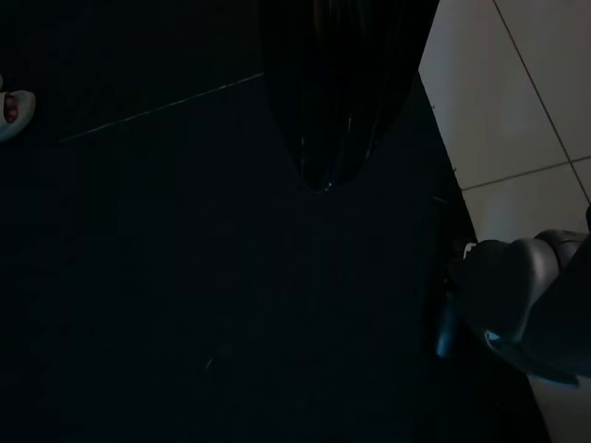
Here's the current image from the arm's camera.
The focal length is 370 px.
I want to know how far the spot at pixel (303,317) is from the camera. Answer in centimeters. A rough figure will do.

57

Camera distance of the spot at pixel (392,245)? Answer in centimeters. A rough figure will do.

58

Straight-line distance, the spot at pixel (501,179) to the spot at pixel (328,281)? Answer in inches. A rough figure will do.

13

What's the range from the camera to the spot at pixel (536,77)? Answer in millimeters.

648

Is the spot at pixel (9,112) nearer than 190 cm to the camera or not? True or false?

True.

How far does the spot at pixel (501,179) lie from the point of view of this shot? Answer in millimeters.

592

